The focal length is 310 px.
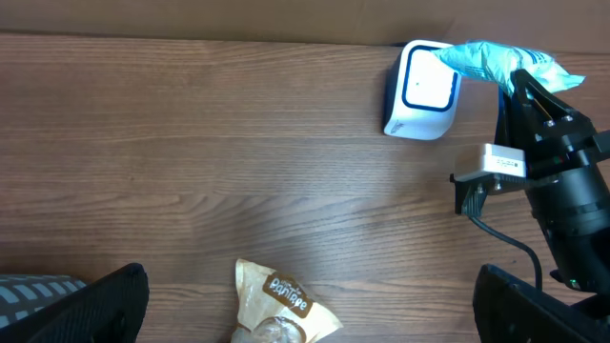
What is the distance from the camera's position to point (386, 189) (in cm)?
47.1

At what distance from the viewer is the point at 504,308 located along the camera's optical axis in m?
0.070

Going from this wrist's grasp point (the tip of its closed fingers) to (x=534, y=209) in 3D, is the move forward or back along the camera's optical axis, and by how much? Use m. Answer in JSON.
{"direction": "forward", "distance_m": 0.192}

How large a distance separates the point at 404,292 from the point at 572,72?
0.476 meters

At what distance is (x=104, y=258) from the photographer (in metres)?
0.429

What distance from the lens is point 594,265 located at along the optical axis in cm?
25.4

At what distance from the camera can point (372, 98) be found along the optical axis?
19.62 inches

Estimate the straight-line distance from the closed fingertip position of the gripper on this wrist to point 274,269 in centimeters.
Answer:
36.2

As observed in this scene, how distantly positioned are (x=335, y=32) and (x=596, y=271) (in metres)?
0.431

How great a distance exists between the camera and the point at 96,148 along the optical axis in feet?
1.507

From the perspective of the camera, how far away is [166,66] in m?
0.491

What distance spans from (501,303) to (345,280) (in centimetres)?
39.0

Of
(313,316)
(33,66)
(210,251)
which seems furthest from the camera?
(33,66)

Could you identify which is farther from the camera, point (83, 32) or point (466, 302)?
point (83, 32)

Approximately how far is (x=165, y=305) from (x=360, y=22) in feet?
1.630

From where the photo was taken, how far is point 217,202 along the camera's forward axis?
0.453 meters

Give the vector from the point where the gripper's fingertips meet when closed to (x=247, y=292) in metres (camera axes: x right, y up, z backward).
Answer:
(-0.074, -0.118, -0.294)

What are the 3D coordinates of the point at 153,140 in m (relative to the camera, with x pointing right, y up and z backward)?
(-0.232, 0.049, -0.466)

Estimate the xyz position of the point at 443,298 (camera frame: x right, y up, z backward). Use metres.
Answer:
(0.198, -0.182, -0.444)

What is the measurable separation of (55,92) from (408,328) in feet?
2.079

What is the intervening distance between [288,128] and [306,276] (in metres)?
0.223

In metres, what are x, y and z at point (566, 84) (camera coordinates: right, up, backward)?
(0.262, 0.090, -0.309)

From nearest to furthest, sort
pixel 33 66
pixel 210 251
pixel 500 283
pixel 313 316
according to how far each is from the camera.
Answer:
pixel 500 283, pixel 313 316, pixel 210 251, pixel 33 66

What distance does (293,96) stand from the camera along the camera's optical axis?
492mm

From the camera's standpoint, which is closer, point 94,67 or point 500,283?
point 500,283

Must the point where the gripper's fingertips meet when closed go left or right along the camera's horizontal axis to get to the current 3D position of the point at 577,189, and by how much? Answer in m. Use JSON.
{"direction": "right", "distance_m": 0.227}

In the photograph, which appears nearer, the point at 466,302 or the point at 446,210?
the point at 466,302
